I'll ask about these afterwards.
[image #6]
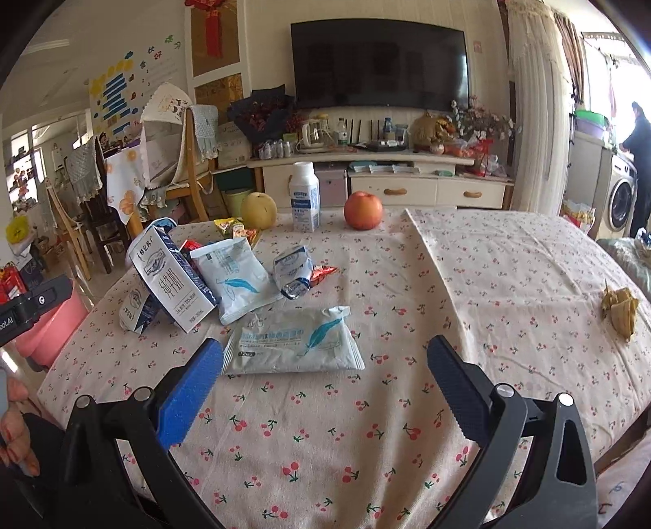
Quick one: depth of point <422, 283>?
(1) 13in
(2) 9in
(1) 13in

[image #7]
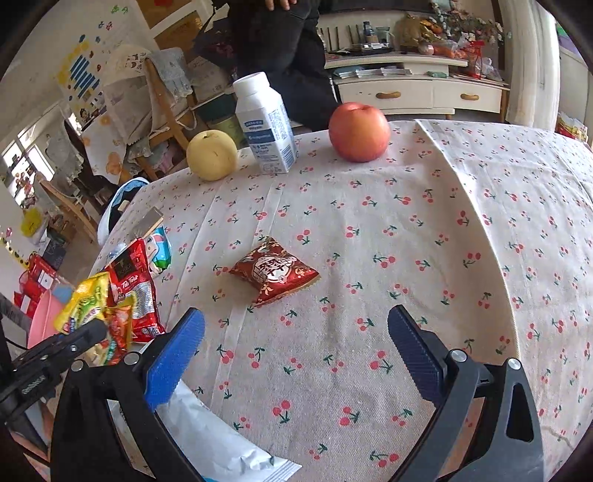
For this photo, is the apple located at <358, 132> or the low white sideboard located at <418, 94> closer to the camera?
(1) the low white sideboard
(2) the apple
(2) the apple

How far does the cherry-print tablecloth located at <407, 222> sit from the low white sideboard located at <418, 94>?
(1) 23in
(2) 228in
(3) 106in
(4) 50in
(4) 50in

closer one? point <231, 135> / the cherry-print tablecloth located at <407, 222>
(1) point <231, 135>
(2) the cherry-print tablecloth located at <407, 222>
(2) the cherry-print tablecloth located at <407, 222>

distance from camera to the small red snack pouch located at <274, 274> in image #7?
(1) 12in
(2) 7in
(2) 7in

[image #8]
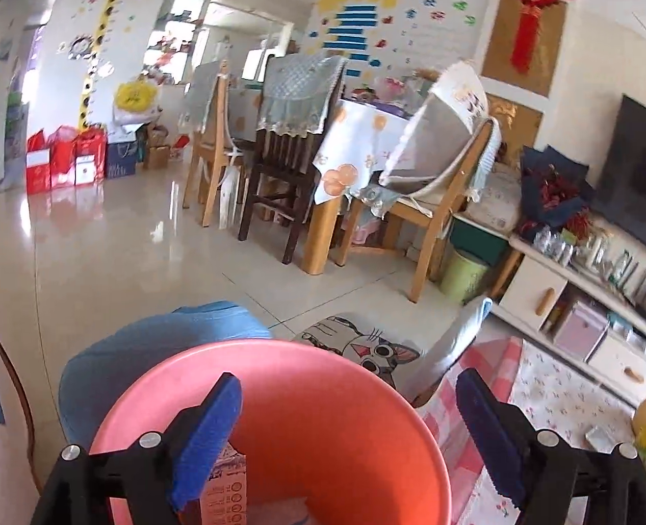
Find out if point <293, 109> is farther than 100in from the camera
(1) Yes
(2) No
(2) No

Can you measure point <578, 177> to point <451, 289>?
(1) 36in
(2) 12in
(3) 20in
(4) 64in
(1) 36in

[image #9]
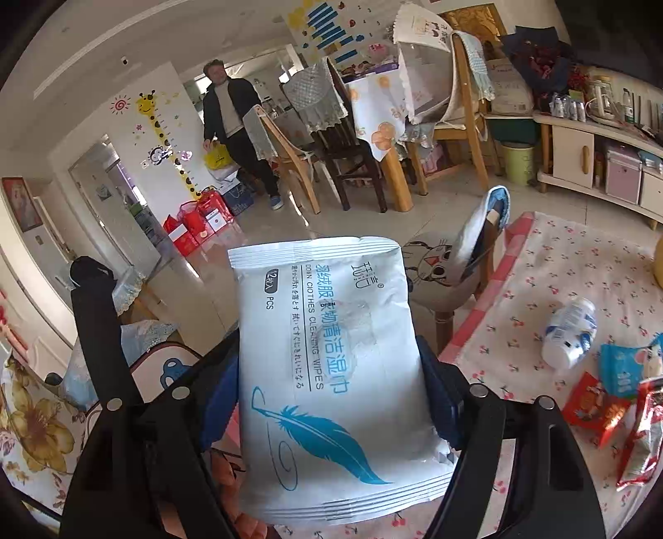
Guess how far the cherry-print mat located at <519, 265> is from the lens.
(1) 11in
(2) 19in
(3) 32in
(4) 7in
(1) 11in

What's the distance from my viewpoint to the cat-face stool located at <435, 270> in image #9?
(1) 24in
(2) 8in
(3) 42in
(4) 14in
(1) 24in

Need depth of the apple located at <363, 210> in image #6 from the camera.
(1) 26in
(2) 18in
(2) 18in

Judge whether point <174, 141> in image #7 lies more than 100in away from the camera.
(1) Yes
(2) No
(2) No

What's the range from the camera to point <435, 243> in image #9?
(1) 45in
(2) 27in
(2) 27in

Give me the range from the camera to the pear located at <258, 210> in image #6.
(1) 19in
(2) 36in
(1) 19in

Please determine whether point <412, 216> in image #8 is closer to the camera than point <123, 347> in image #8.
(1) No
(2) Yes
(1) No

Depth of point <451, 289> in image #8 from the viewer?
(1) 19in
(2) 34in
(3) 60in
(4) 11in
(3) 60in

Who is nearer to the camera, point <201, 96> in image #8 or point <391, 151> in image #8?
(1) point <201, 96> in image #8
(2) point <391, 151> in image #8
(2) point <391, 151> in image #8

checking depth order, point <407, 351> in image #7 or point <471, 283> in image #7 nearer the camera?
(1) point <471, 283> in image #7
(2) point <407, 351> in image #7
(2) point <407, 351> in image #7

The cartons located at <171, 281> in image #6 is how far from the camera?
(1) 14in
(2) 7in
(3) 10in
(3) 10in

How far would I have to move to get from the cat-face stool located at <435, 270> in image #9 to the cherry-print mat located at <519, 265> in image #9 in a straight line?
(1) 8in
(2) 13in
(2) 13in

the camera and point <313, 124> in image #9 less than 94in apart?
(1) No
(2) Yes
(2) Yes

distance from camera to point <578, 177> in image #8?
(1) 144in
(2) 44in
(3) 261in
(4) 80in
(2) 44in

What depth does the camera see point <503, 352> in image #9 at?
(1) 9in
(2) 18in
(1) 9in

